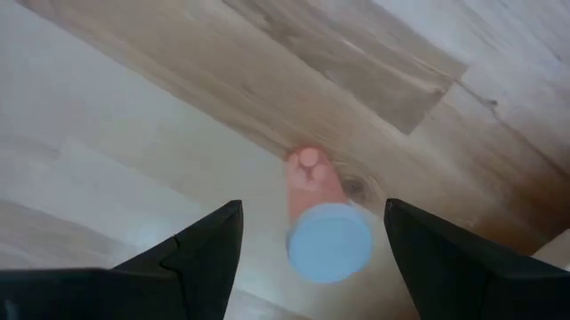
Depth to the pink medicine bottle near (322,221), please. 83mm.
